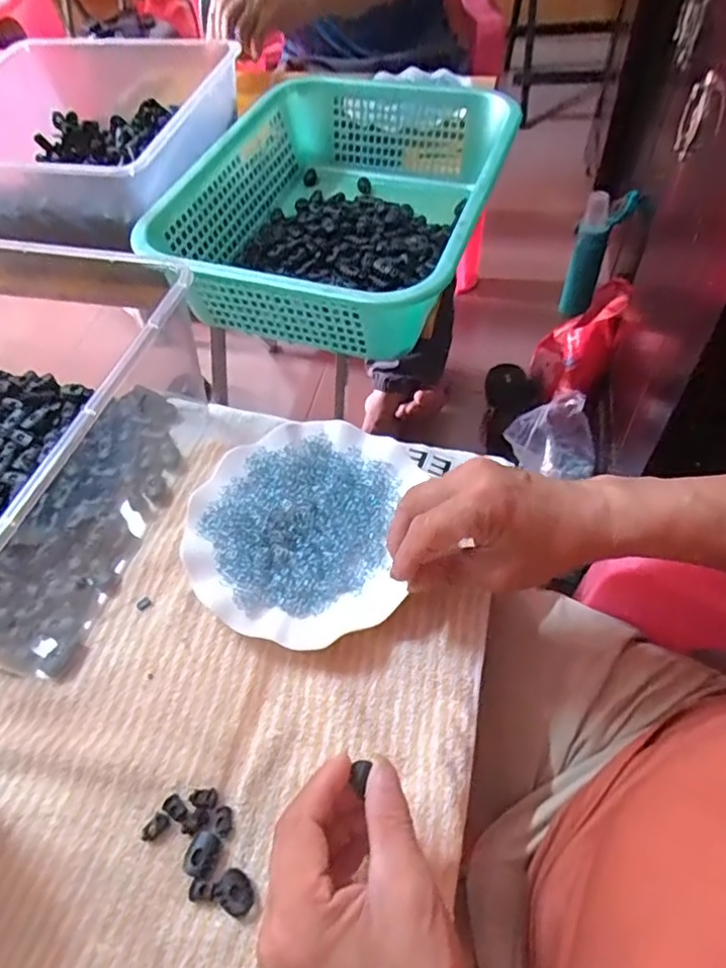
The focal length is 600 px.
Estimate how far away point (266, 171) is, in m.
0.582
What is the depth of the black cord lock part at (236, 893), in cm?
32.3
